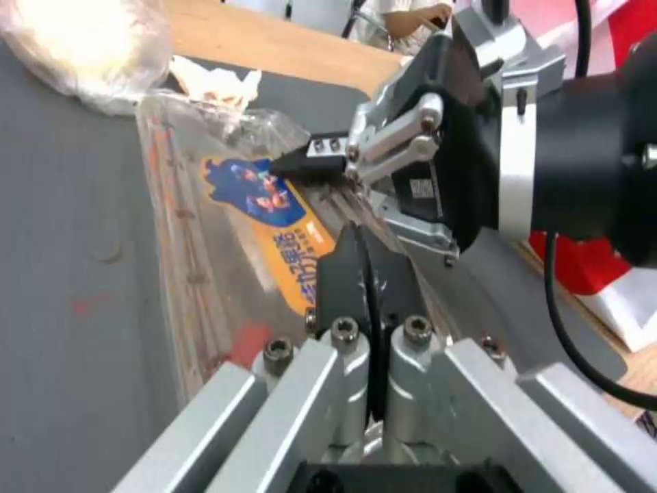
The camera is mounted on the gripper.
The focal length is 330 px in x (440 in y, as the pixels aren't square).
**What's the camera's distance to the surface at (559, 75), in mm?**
125

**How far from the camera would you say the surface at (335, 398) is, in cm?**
8.5

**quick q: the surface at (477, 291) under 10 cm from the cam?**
no

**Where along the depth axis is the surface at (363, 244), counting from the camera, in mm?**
132

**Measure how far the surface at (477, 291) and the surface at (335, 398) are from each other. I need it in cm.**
19.5

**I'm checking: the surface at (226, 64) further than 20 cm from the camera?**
yes

